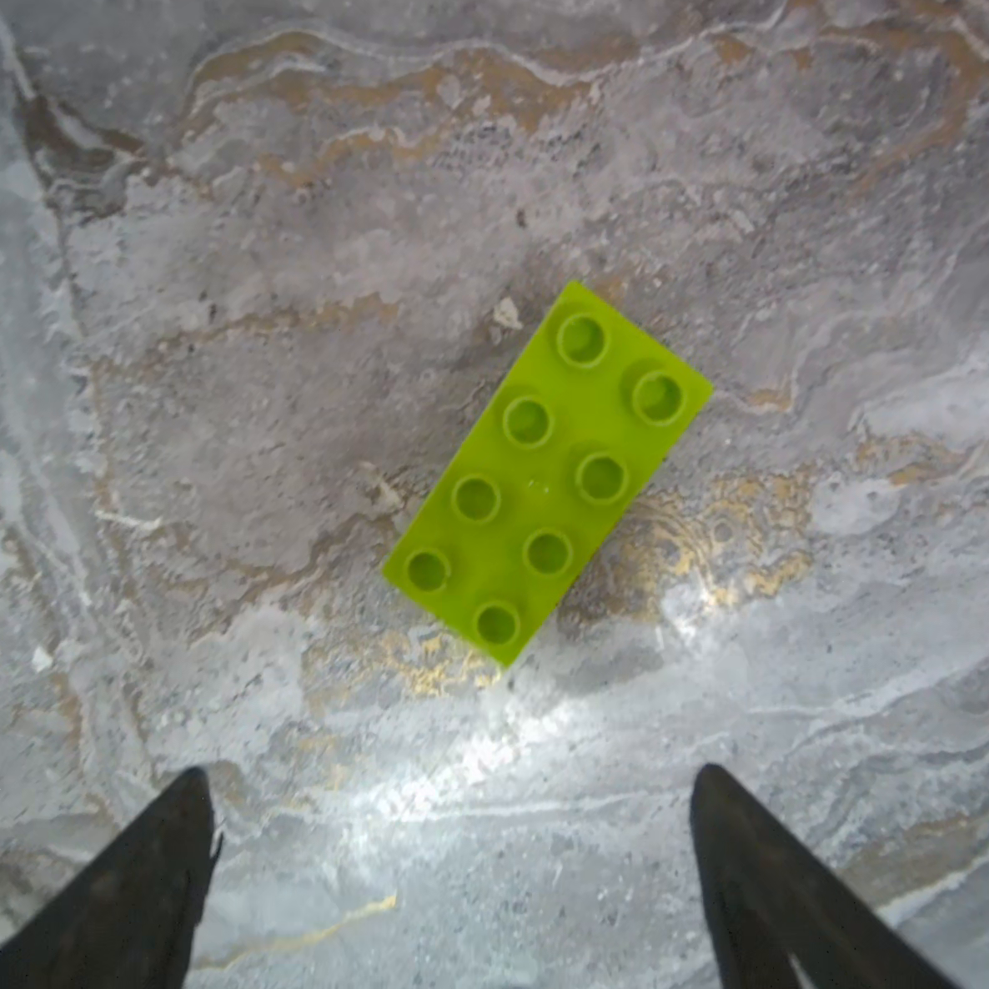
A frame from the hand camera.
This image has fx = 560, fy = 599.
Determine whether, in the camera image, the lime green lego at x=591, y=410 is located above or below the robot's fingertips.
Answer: above
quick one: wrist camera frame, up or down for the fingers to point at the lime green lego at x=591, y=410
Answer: up
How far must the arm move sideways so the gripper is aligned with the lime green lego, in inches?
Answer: right by 1.1
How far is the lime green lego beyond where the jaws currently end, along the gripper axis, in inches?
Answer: 1.3
